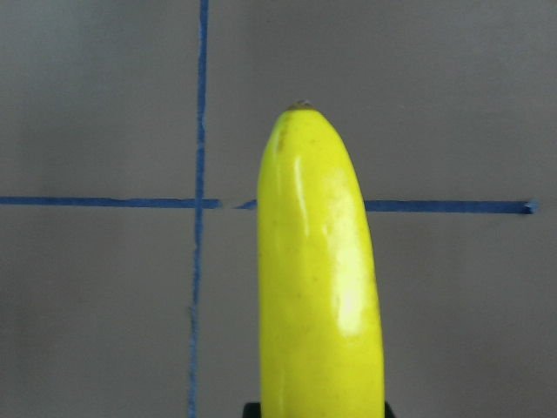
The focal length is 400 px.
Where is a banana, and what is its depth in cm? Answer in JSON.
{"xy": [319, 321], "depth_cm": 11.2}
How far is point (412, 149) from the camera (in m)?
0.36
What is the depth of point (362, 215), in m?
0.13
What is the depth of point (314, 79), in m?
0.39
